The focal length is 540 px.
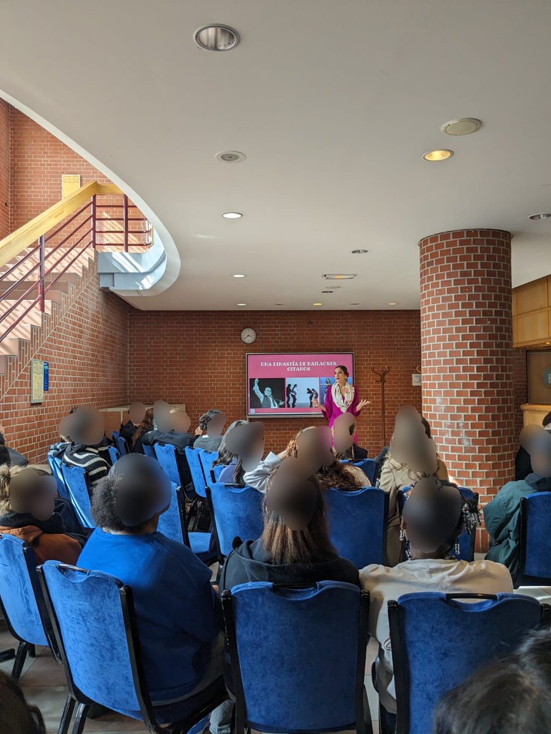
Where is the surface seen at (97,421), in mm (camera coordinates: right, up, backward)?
(-1296, -399, -3924)

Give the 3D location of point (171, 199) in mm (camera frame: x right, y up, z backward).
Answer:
(-783, 1260, -4059)

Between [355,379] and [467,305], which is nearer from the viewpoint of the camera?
[467,305]

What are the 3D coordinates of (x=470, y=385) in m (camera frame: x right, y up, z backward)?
(1.76, -0.17, -4.87)

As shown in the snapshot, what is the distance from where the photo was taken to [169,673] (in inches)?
67.9

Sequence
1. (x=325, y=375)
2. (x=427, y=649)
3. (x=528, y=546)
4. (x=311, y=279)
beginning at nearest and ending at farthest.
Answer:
1. (x=427, y=649)
2. (x=528, y=546)
3. (x=311, y=279)
4. (x=325, y=375)

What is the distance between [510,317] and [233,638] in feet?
14.1

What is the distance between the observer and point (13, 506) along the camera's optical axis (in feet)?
7.72

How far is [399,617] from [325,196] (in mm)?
3208

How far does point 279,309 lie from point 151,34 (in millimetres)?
8090

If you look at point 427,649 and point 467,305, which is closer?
point 427,649

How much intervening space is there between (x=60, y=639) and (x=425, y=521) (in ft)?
4.11

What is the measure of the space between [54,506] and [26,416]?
8.05 ft

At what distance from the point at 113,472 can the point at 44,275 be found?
186 inches

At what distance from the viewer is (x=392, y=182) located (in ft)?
12.3

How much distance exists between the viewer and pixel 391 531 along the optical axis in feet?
10.5

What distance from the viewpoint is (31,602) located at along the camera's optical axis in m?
2.11

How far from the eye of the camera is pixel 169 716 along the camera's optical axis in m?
1.76

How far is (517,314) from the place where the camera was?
8.45 m

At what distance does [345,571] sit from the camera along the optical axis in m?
1.71

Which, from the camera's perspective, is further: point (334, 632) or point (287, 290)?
point (287, 290)

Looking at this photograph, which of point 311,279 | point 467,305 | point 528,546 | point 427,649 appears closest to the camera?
point 427,649

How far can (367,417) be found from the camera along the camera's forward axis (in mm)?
10281
